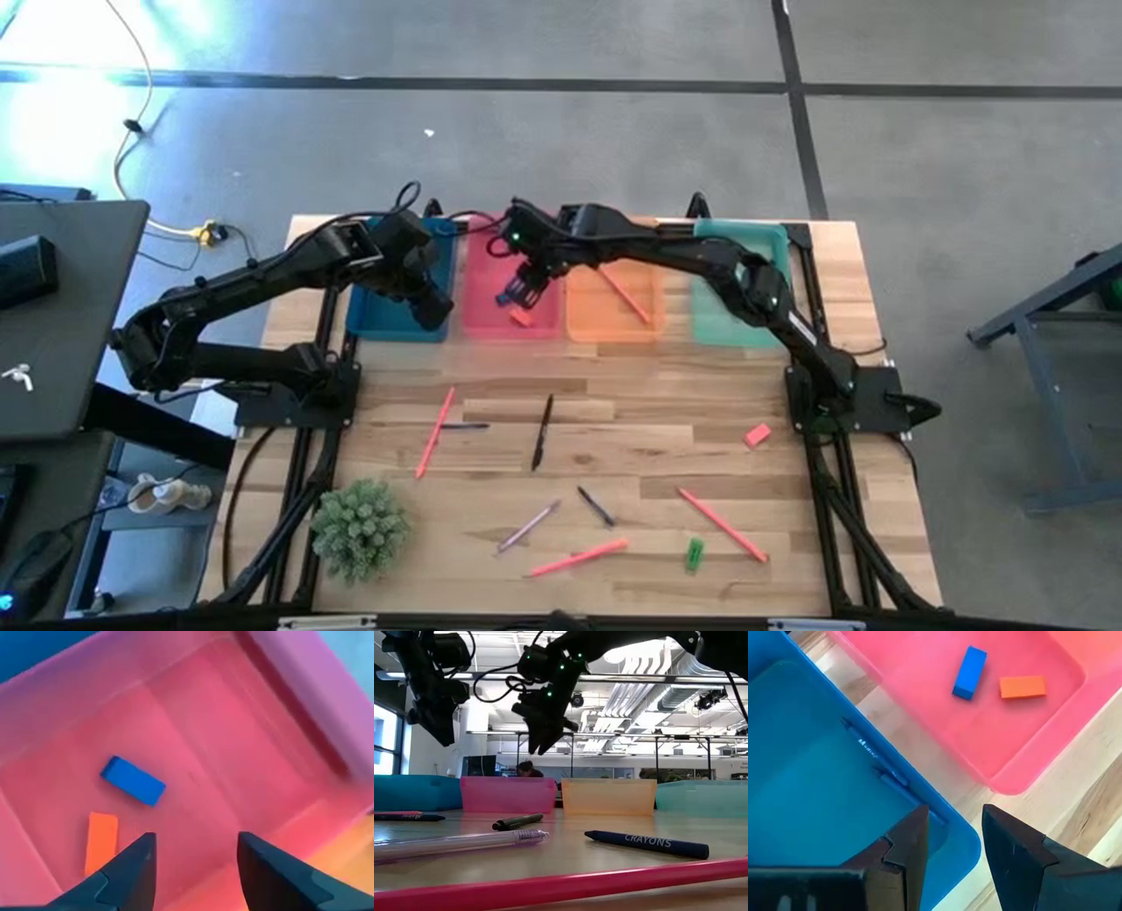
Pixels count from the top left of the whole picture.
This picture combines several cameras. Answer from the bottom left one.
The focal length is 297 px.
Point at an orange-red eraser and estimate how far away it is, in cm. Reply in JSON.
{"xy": [101, 839], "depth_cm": 22.3}
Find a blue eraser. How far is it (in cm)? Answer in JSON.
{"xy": [133, 778], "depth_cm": 23.0}
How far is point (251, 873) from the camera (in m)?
0.09
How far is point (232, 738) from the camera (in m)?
0.26
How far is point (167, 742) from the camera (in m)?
0.25
